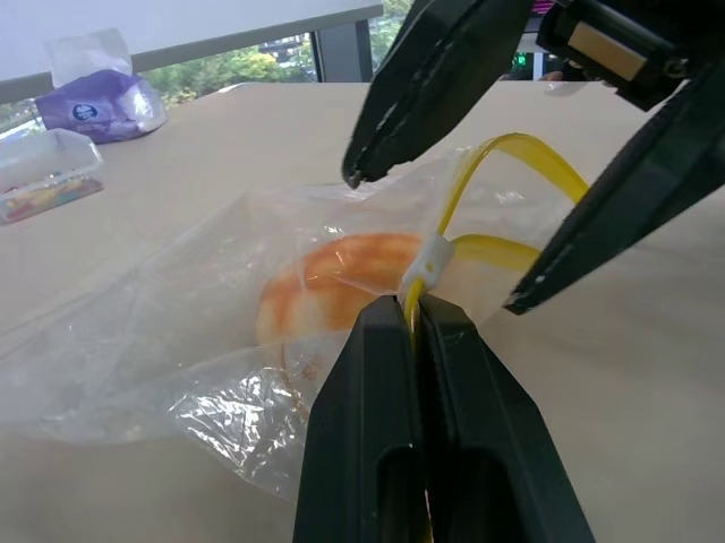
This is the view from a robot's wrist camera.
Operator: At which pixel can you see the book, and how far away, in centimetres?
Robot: Not visible.
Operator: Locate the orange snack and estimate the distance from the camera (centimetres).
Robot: <339, 278>, 15.7 centimetres
